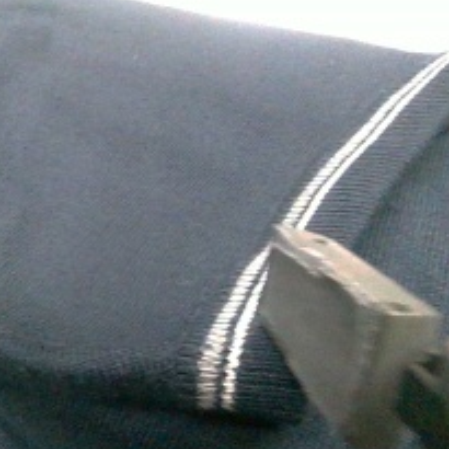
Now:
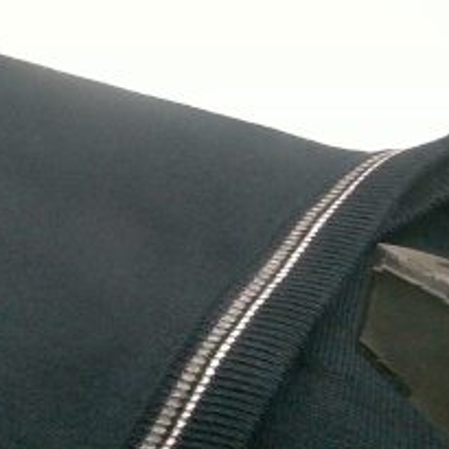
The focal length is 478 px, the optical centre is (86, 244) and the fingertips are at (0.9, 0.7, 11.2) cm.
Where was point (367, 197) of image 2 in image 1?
[446, 81]
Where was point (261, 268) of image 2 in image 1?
[352, 136]
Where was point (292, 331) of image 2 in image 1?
[384, 176]
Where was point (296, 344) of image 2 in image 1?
[388, 184]
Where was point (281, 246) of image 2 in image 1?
[368, 121]
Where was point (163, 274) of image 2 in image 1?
[264, 146]
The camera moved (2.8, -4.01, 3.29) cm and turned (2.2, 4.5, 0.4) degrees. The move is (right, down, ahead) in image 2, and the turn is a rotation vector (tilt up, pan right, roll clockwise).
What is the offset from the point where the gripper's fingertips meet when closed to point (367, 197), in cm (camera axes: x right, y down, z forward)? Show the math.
Match in image 1: (446, 81)
Lens distortion: small
Without the rotation = (446, 81) rotated by (-2.2, -4.5, -0.4) degrees = (386, 107)
Disparity in y = 107 − 197 = -90 px
Pixels from centre = 107 − 244 = -137 px
Depth = (focal length × move down − pixels from centre × move ahead) ÷ disparity = (478 × (-4.01) − (-137) × 3.29) ÷ (-90) = (-1916.78 − (-450.73)) ÷ (-90) = -1466.05 ÷ (-90) = 16.3 cm
Right of the camera = (x − centre x) × depth ÷ focal length = (367 − 86) × 16.3 ÷ 478 = 9.6 cm
Down from the camera = (y − centre y) × depth ÷ focal length = (197 − 244) × 16.3 ÷ 478 = -1.6 cm
Offset = (right, down, depth) − fingertips = (9.6, -1.6, 16.3) − (0.9, 0.7, 11.2) = (8.7, -2.3, 5.1) cm
Would closing now pinch that exact spot? no
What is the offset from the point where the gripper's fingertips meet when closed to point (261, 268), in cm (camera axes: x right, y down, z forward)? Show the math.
Match in image 1: (352, 136)
Lens distortion: small
Without the rotation = (352, 136) rotated by (-2.2, -4.5, -0.4) degrees = (302, 157)
Disparity in y = 157 − 268 = -111 px
Pixels from centre = 157 − 244 = -87 px
Depth = (focal length × move down − pixels from centre × move ahead) ÷ disparity = (478 × (-4.01) − (-87) × 3.29) ÷ (-111) = (-1916.78 − (-286.23)) ÷ (-111) = -1630.55 ÷ (-111) = 14.7 cm
Right of the camera = (x − centre x) × depth ÷ focal length = (261 − 86) × 14.7 ÷ 478 = 5.4 cm
Down from the camera = (y − centre y) × depth ÷ focal length = (268 − 244) × 14.7 ÷ 478 = 0.7 cm
Offset = (right, down, depth) − fingertips = (5.4, 0.7, 14.7) − (0.9, 0.7, 11.2) = (4.5, 0.0, 3.5) cm
Would closing now pinch that exact spot? no
